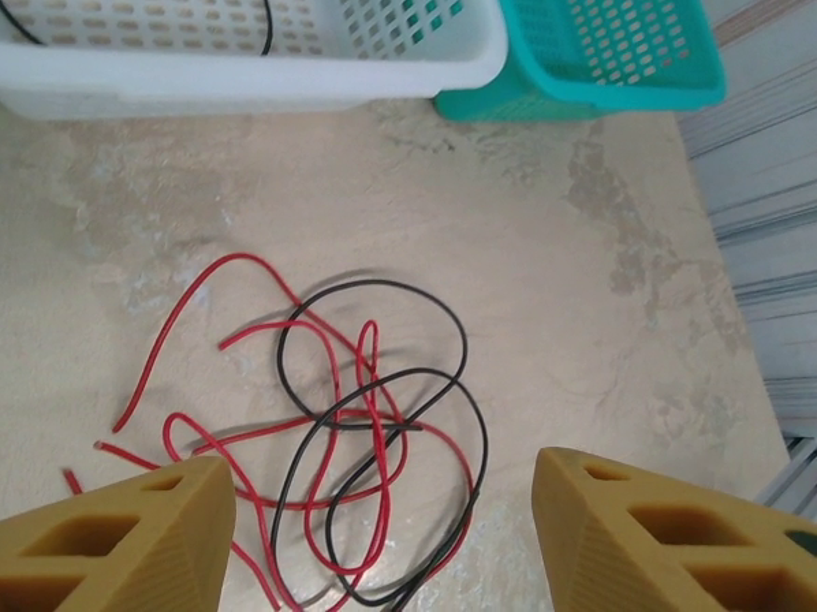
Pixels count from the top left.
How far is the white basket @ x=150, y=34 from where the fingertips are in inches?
10.9 inches
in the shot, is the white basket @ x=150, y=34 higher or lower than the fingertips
higher
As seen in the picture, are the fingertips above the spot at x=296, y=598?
yes
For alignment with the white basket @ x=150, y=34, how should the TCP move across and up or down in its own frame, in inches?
left by 4.8 inches / up by 2.6 inches
